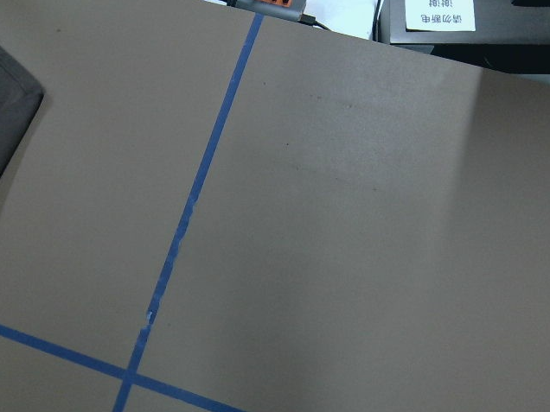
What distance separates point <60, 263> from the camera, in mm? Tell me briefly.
Depth: 407 millimetres.
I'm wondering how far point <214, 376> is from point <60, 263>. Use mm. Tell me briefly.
It comes to 193 millimetres.
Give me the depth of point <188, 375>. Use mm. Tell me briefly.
Approximately 381 millimetres.
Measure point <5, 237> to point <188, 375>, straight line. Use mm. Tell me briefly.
That's roughly 237 millimetres.
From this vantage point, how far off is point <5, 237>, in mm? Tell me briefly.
Roughly 415 millimetres.
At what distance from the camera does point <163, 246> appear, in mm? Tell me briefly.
Maybe 405 millimetres.
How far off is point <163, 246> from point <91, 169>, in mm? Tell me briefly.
Roughly 116 millimetres in a straight line.
